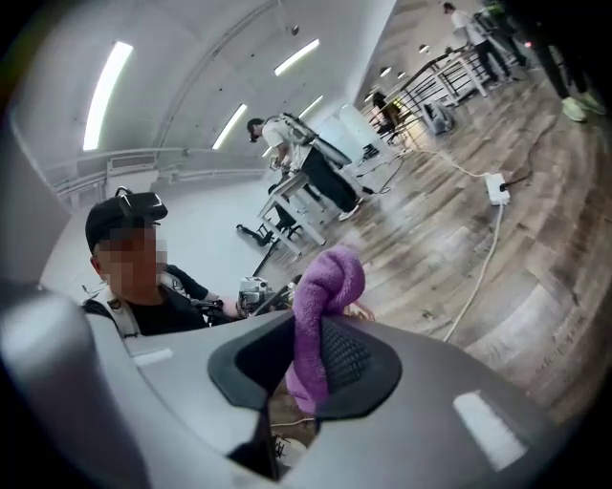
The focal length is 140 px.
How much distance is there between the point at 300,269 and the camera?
1.505m

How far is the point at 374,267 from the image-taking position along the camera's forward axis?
2.428 feet

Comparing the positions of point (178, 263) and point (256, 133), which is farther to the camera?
point (178, 263)

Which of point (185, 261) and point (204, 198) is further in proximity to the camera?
point (204, 198)

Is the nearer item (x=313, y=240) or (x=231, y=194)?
(x=313, y=240)

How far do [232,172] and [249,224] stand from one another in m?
2.059

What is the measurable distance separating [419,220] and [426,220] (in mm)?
45

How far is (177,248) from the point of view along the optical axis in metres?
2.141

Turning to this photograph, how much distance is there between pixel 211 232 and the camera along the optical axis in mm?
2886

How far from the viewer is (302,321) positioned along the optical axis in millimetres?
95

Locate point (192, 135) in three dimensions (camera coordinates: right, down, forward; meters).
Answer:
(-2.850, -2.583, 2.479)

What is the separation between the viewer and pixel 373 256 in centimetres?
81.1

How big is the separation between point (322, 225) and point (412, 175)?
1.305m

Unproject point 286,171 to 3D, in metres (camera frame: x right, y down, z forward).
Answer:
(-0.257, -0.769, 1.502)

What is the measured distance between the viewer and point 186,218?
2.577 metres

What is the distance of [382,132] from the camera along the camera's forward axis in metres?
2.777

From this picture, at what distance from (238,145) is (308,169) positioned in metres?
4.611

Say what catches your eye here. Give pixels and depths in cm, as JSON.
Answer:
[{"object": "cloth", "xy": [319, 307], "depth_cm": 9.6}]
